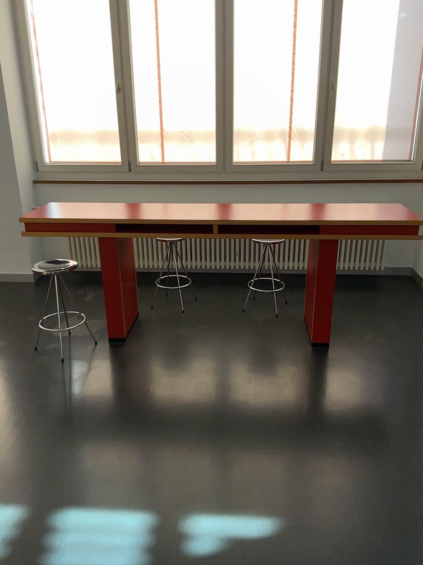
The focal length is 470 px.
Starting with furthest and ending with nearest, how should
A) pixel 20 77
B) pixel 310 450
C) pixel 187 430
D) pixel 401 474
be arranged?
pixel 20 77
pixel 187 430
pixel 310 450
pixel 401 474

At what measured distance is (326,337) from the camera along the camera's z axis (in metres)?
3.19

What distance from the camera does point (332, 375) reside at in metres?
2.86

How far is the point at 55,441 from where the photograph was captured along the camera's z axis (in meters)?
2.31

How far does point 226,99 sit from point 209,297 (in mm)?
1738

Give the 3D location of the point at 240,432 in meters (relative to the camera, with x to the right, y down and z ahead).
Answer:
(0.15, 0.79, 2.38)

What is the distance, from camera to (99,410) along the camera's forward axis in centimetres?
255

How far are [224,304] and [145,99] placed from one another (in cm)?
202

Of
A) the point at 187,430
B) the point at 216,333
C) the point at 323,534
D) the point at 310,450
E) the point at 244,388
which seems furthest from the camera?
the point at 216,333

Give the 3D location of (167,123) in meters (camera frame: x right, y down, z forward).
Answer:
(-0.40, -1.40, 4.32)

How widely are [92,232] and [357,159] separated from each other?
259 centimetres

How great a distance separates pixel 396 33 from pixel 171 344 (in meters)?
3.22

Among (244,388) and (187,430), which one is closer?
(187,430)

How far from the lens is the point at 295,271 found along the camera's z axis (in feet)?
14.9

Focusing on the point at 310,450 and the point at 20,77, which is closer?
the point at 310,450

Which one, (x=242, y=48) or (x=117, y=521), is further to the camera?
(x=242, y=48)

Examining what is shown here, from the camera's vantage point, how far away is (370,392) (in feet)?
8.79

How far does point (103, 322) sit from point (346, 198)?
7.83 ft

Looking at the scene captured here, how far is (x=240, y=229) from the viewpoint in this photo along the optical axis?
2.91m

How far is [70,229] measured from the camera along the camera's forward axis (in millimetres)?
2982

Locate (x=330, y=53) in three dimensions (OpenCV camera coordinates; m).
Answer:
(1.01, -1.87, 3.95)

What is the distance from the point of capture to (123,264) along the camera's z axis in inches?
124

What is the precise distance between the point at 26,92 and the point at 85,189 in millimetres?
949
